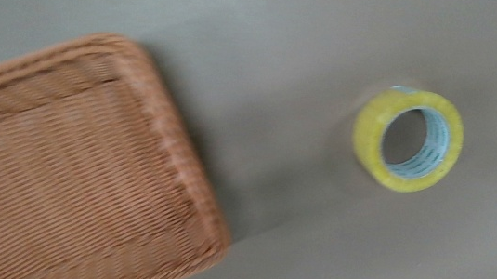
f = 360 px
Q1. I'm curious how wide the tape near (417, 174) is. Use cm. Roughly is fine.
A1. About 11 centimeters.

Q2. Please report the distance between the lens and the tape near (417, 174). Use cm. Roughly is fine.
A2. It's 41 centimeters away.

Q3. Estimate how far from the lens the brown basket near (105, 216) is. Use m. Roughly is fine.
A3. 0.40 meters.

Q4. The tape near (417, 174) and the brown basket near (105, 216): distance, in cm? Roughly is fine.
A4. About 35 centimeters apart.

